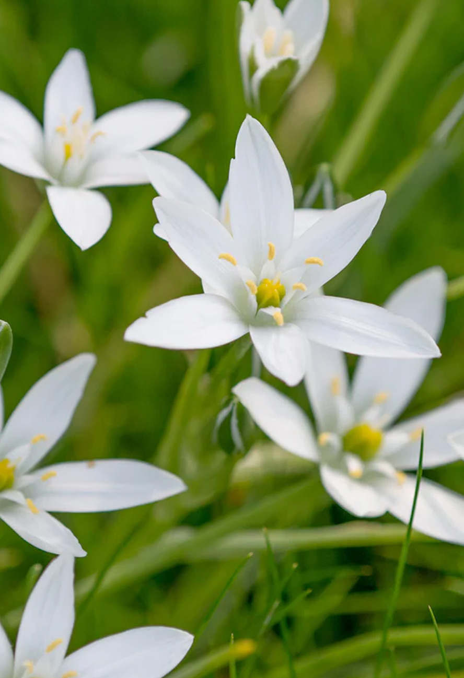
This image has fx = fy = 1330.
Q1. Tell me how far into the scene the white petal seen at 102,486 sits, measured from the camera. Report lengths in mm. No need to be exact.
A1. Around 161 mm

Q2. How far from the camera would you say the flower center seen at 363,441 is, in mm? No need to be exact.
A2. Around 181 mm

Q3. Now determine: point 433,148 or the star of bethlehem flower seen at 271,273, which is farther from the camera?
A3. Point 433,148

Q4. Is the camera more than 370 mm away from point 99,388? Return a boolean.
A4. False

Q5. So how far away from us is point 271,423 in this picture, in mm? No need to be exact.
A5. Around 168 mm

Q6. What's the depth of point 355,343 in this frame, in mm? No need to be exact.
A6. Around 151 mm

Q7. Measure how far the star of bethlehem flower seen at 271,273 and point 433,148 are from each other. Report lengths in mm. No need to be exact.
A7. Around 53 mm

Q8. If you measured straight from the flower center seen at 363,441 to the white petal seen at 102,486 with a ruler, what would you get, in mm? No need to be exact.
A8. Around 39 mm

